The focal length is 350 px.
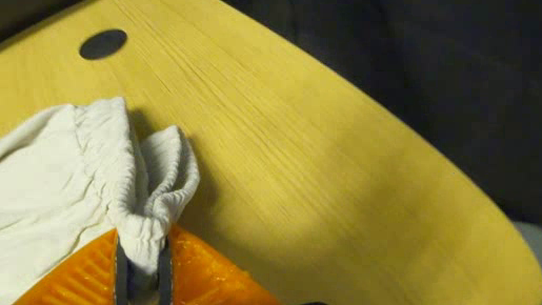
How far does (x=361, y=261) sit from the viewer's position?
0.577 ft

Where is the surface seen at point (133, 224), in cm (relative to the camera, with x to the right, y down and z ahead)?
(-4.9, 3.2, 11.6)

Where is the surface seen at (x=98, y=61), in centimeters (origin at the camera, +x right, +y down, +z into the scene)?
(-16.1, -9.7, 27.6)

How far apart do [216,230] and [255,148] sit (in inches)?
2.57

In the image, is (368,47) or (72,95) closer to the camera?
(72,95)

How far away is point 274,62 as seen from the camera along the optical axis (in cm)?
27.2

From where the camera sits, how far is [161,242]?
0.12 meters

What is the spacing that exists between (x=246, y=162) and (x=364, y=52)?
406 mm

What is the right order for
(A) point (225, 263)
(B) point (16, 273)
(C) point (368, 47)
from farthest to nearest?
(C) point (368, 47) > (B) point (16, 273) > (A) point (225, 263)

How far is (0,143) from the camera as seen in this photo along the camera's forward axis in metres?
0.18

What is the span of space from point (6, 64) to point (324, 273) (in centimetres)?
38.3

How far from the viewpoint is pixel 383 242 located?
18.2cm

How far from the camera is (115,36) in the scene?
0.30 meters

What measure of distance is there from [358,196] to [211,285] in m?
0.12

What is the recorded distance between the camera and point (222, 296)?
0.10 meters

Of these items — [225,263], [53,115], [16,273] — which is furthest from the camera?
[53,115]

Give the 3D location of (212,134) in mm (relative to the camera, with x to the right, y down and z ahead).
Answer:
(-40, -14, 224)

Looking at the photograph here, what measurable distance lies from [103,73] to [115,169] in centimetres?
16.3

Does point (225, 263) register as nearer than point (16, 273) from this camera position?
Yes

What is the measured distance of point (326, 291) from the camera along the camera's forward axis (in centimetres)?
16.5

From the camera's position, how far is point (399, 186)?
203 mm

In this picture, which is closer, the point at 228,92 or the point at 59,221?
the point at 59,221

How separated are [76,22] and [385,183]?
1.246ft
